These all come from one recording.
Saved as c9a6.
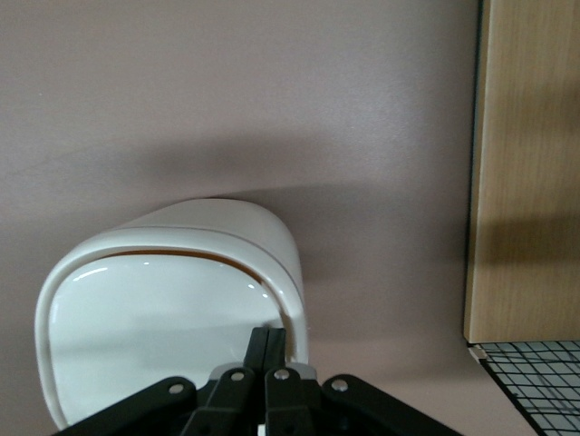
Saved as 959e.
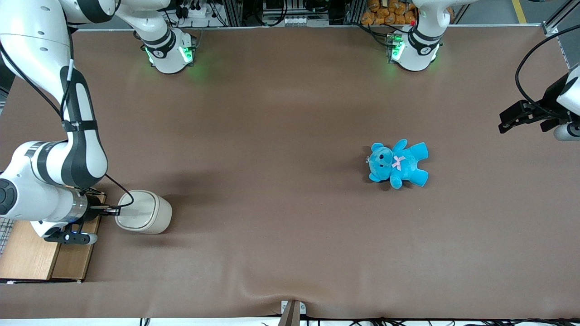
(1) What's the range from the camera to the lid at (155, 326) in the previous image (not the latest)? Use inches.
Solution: 6.3
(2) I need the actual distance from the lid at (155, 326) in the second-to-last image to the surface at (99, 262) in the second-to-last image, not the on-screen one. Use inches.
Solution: 1.5
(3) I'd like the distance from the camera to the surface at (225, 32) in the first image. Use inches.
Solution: 10.3
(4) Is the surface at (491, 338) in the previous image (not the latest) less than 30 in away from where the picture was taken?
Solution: Yes
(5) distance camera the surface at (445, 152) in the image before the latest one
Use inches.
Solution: 10.8
